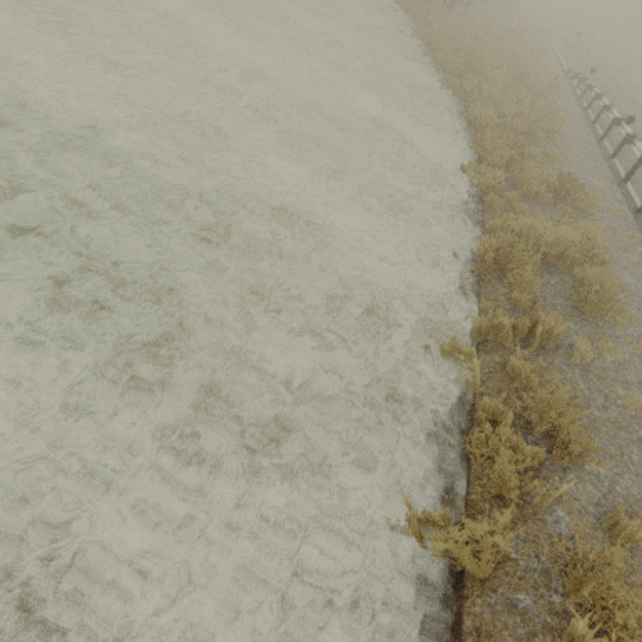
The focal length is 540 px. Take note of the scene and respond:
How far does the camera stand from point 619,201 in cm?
1227

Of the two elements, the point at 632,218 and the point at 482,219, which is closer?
the point at 482,219

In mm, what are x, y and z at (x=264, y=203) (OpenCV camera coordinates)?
(-778, -1738, 7767)

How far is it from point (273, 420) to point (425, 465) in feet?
4.83

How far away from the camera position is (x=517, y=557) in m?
4.26

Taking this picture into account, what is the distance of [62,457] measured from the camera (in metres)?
4.26

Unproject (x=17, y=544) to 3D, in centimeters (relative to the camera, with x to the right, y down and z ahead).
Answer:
(-192, 141, 377)

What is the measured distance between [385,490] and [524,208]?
6445mm

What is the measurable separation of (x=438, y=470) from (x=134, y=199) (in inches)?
191

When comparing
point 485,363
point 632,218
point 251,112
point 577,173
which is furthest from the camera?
point 577,173

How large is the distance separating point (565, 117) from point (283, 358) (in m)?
16.8

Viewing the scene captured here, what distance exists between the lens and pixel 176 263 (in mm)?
6227

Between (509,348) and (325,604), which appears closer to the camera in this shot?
(325,604)

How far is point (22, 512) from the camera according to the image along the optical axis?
154 inches

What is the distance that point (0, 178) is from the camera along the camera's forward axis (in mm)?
6326

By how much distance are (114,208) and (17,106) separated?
2.46m

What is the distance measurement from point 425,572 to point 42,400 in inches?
130

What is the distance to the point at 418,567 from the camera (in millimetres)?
4266

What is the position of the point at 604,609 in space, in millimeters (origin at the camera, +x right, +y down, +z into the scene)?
(2176, 2182, 4064)

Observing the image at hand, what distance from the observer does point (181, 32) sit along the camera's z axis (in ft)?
38.7

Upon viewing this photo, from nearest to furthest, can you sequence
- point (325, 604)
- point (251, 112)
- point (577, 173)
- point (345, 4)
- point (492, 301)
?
point (325, 604) < point (492, 301) < point (251, 112) < point (577, 173) < point (345, 4)

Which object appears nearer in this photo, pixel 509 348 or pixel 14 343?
pixel 14 343

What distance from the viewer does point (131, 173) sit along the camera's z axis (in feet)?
23.8
